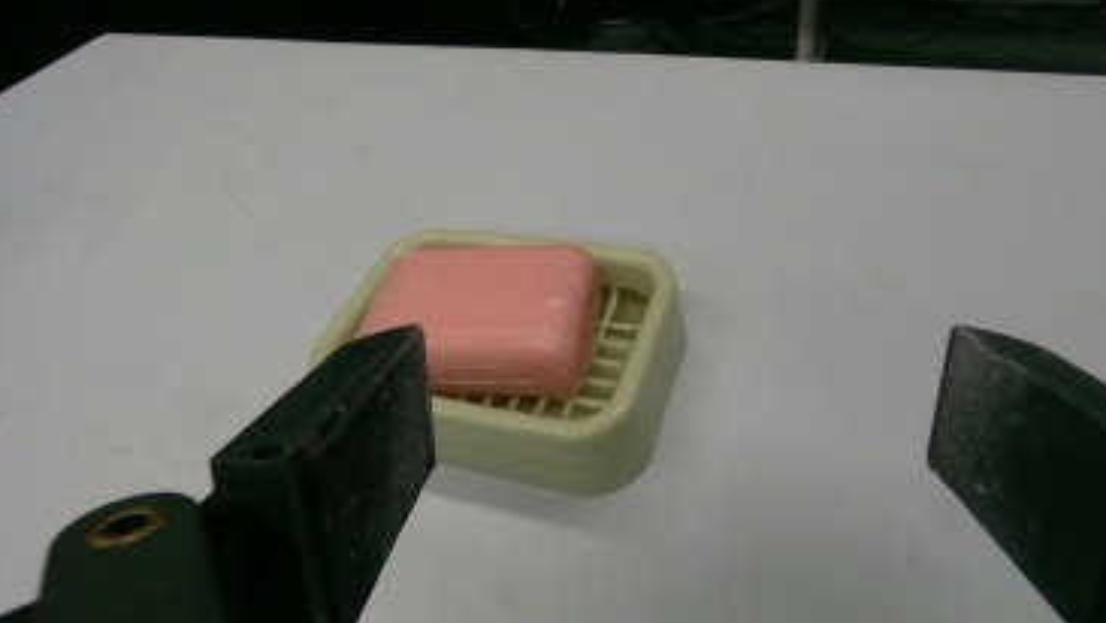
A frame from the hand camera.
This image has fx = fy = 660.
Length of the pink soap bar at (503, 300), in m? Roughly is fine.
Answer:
0.08 m, roughly.
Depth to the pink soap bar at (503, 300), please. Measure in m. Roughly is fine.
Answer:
Estimated at 0.22 m.
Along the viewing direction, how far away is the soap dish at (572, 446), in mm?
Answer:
The soap dish at (572, 446) sits about 199 mm away.
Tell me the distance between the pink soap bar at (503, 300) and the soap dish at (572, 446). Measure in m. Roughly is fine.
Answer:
Just about 0.05 m.
